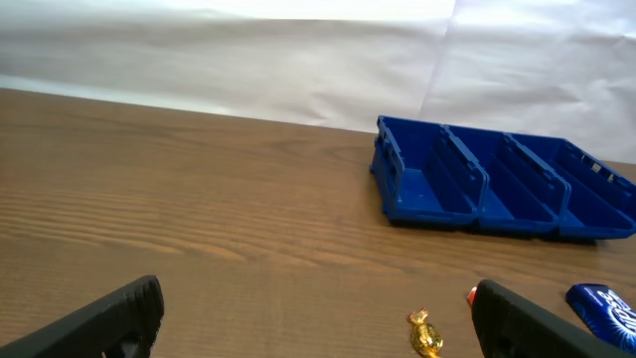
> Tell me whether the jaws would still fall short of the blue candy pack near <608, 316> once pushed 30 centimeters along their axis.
Nope.
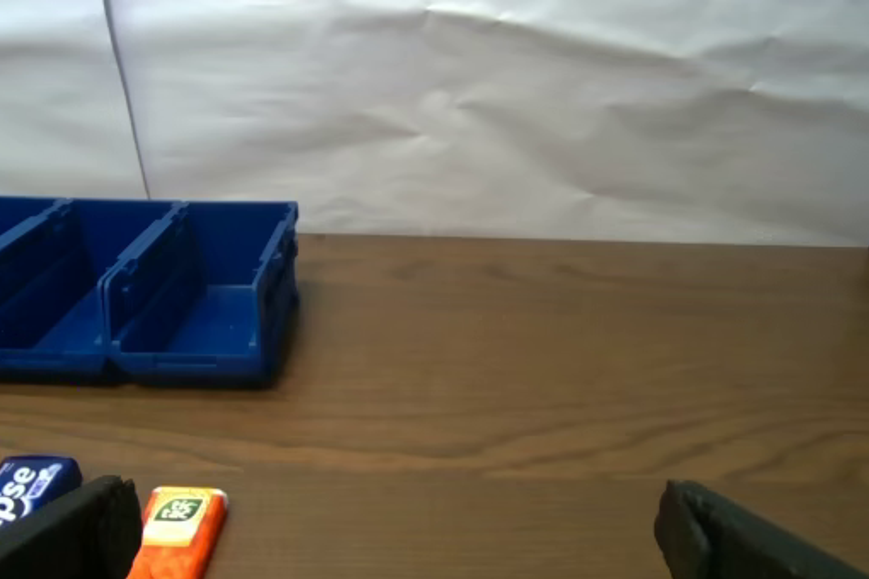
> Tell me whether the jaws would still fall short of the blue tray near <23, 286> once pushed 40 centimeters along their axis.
Nope.
